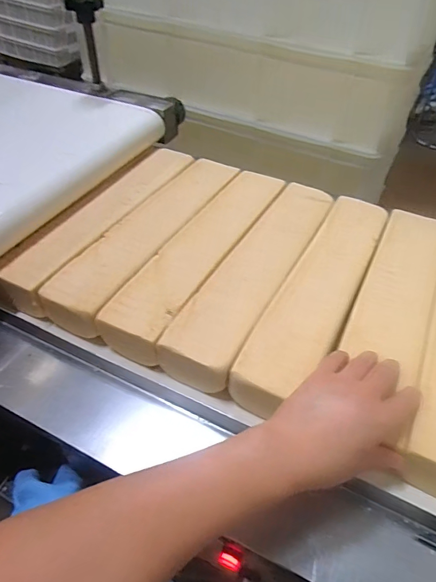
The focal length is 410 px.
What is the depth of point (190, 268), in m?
0.520
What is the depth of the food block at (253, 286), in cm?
52.0
